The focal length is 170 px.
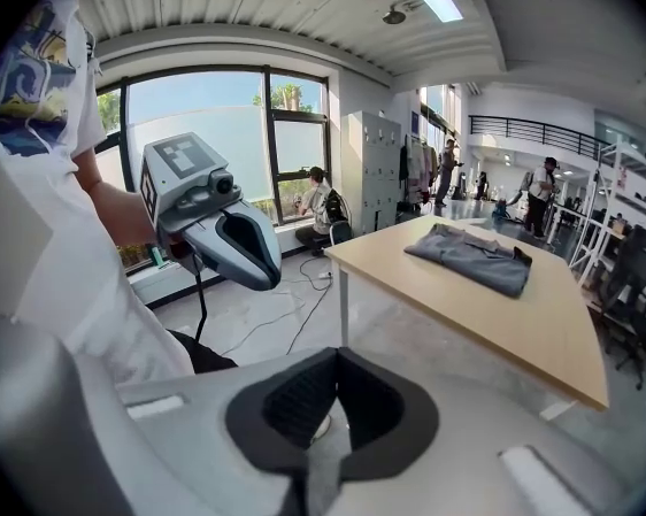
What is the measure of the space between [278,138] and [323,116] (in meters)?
0.81

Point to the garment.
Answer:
[476, 256]

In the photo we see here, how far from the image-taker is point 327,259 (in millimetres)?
2338

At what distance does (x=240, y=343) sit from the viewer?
49.21 inches

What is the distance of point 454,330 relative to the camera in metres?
0.32

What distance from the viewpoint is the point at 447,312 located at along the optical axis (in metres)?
0.35

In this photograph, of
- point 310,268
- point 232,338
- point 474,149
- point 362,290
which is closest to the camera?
point 232,338

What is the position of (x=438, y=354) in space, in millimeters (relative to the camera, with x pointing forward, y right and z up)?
(947, 787, -669)

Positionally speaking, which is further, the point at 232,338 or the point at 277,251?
the point at 232,338

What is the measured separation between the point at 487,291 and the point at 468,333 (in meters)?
0.20

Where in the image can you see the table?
[510, 314]

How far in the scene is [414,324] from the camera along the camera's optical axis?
121.1 centimetres

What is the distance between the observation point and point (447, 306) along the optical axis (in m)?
0.36

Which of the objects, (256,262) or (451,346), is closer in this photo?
(256,262)

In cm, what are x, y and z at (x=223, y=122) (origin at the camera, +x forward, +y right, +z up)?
(164.5, -121.5, 161.7)

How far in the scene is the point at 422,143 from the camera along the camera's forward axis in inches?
114.32

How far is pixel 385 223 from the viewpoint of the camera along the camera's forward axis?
276.8 cm

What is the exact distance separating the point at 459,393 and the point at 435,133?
614.8cm

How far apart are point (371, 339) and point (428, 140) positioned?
5.40 metres
